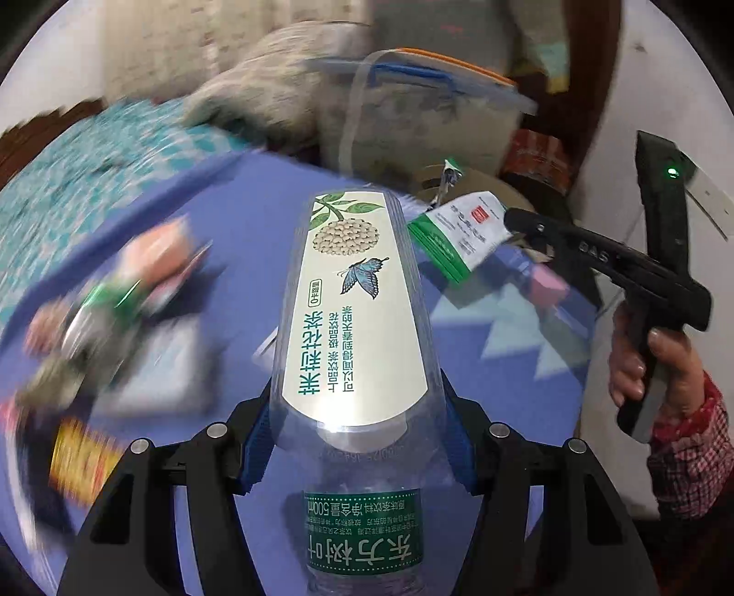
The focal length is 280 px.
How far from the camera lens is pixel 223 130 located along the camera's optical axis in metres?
0.57

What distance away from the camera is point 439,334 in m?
0.22

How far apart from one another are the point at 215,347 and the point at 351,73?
1.723 ft

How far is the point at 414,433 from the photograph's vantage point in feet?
0.26

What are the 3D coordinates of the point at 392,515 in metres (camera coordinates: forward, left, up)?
(0.069, -0.010, -0.064)

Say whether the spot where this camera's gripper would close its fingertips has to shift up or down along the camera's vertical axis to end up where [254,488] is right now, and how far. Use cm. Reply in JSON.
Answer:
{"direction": "down", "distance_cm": 7.5}

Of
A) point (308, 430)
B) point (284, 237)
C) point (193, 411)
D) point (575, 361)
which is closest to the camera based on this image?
point (308, 430)

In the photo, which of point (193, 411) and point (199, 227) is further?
point (199, 227)

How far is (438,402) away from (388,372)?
0.062 ft

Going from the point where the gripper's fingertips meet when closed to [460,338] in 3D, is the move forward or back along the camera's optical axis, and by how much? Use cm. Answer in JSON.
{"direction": "forward", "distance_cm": 8.4}

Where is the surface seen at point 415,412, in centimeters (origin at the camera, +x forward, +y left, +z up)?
(7.9, -1.7, -3.1)

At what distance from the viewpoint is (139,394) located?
0.14 m

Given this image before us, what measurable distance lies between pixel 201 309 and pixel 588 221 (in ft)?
4.23

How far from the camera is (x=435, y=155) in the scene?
0.50 metres

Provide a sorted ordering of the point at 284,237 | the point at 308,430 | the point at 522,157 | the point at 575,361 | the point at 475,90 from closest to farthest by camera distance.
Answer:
1. the point at 308,430
2. the point at 575,361
3. the point at 284,237
4. the point at 475,90
5. the point at 522,157

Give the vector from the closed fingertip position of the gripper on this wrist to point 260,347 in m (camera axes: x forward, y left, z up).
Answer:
(0.072, 0.075, 0.005)

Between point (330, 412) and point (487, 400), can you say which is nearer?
point (330, 412)

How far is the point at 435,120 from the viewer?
44.1 cm

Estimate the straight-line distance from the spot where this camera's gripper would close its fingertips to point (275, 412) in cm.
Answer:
5.3

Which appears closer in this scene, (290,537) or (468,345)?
(290,537)

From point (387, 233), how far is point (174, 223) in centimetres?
23.8

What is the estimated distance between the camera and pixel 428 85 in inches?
14.90

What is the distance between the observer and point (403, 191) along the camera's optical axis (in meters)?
0.60

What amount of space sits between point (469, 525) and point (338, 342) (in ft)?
0.48

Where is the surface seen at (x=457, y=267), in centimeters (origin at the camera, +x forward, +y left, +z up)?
(21.7, -7.9, 3.3)

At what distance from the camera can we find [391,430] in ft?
0.25

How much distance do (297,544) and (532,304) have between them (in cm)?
27.7
